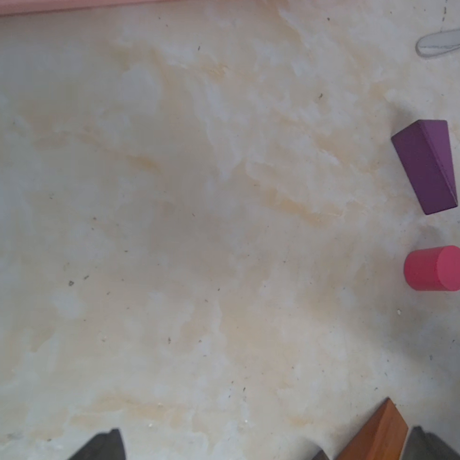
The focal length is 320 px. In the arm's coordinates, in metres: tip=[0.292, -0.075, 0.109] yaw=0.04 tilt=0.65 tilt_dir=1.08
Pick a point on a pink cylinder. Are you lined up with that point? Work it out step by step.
Pink cylinder: at (436, 266)
Going straight down, the gripper lands at: (195, 368)
Offset right in the image: about 0.154 m
Offset up in the image: about 0.058 m
Image right, in the arm's axes = (cos(yaw), sin(yaw)) = (cos(0.04), sin(0.04)) = (0.999, 0.040)
Image up, in the arm's axes = (-sin(yaw), cos(yaw)) = (-0.040, 0.999)
Move = offset right * image right + offset up * image up = 0.154 * (0.999, 0.040) + 0.058 * (-0.040, 0.999) = (0.152, 0.064) m
Target = tip + move = (0.292, -0.075) + (0.152, 0.064) = (0.444, -0.011) m
Length of the move = sqrt(0.152^2 + 0.064^2) = 0.165 m
Lined up (within 0.02 m)? 0.165 >= 0.02, so no
